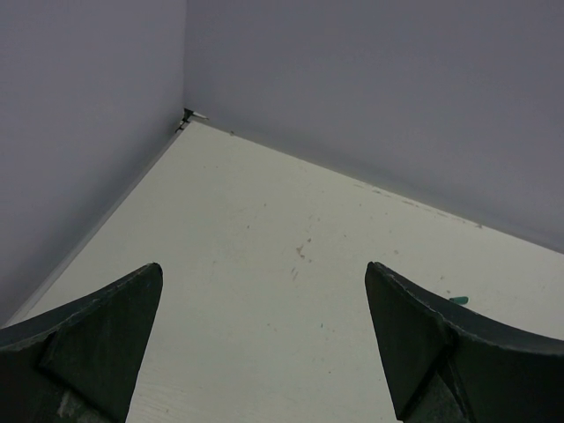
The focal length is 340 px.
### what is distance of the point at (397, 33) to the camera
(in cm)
around 55.3cm

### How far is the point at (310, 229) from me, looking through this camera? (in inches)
around 23.9in

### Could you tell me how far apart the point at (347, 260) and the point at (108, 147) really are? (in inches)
around 16.6in

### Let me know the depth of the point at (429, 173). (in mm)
around 717mm

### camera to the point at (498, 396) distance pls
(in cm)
around 6.2cm

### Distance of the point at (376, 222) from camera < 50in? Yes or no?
yes

